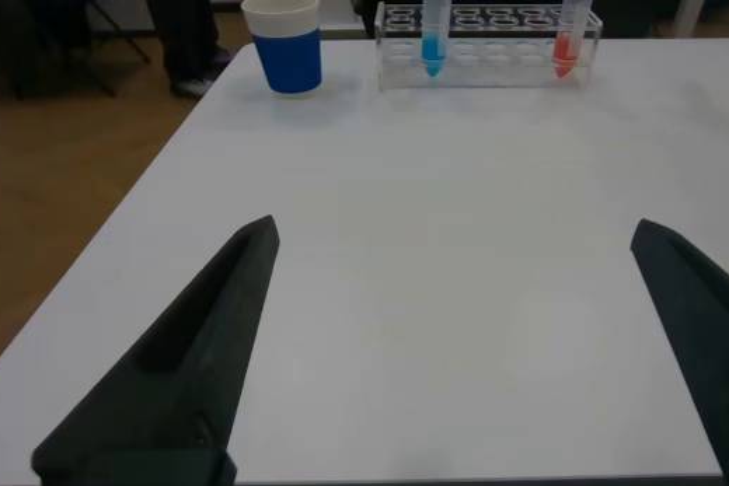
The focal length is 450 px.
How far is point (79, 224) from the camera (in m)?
1.442
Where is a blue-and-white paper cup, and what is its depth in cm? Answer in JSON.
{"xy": [282, 20], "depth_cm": 43.4}
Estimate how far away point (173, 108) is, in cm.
203.7
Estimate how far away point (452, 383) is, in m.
0.248
